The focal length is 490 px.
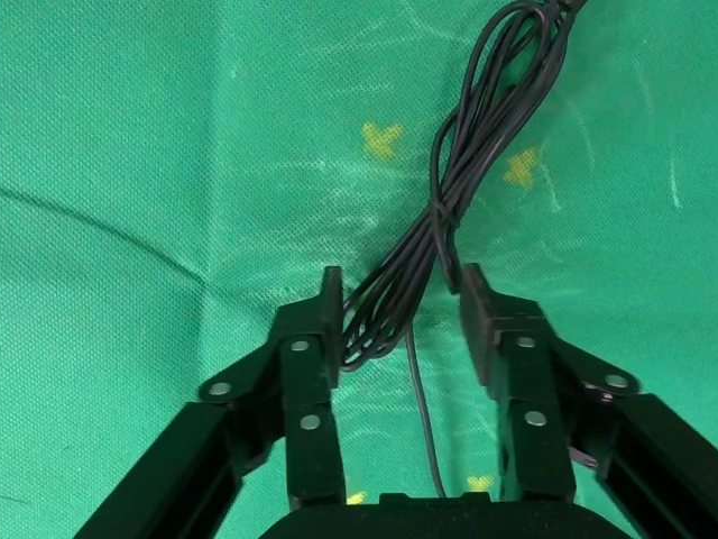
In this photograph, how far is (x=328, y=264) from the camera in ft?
0.570

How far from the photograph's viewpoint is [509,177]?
18.1 cm

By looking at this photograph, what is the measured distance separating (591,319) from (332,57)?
0.476 feet

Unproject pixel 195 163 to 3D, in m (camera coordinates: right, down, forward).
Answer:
(-0.052, -0.034, 0.159)

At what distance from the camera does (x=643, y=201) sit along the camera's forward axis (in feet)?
0.639

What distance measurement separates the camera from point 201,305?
16.8 cm

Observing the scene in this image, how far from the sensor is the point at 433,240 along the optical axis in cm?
17.2

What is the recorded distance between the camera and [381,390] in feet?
0.620

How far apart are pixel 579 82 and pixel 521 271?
0.240ft

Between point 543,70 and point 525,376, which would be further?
point 543,70

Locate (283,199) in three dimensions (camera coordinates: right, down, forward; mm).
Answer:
(-25, -24, 166)

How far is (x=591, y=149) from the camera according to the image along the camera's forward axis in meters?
0.186

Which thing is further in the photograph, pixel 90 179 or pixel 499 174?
pixel 499 174

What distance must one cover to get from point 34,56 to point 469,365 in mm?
178

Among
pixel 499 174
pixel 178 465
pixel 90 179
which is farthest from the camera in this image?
pixel 499 174

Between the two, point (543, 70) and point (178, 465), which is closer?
point (178, 465)

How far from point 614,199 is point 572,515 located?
15.4cm

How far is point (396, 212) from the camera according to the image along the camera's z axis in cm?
17.5

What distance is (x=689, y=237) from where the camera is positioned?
203 millimetres

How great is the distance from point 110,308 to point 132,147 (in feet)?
0.173

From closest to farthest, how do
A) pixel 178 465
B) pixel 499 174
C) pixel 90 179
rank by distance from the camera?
pixel 178 465, pixel 90 179, pixel 499 174

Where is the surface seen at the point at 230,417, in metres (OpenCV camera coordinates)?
(-0.027, 0.032, 0.105)
